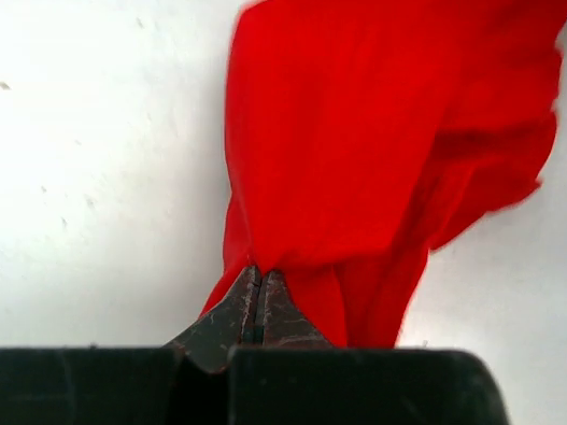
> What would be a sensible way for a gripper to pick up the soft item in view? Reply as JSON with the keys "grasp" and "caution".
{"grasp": "pinch a fold or edge of the fabric between the fingers and lift slowly", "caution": "it is limp, so it will sag and may drag or snag as it is lifted"}
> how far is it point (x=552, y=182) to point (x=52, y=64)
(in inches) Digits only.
14.2
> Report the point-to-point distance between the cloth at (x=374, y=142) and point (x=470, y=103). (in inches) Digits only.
2.9
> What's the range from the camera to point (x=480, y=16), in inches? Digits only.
11.2
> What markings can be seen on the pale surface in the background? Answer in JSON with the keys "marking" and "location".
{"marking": "small dark specks or spots", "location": "scattered, most noticeably on the left side"}
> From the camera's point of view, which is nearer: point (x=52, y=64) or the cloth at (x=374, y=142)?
cloth at (x=374, y=142)
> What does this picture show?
A gripper's dark fingers at the bottom edge meet a bunched-up piece of red cloth over a pale, speckled surface.
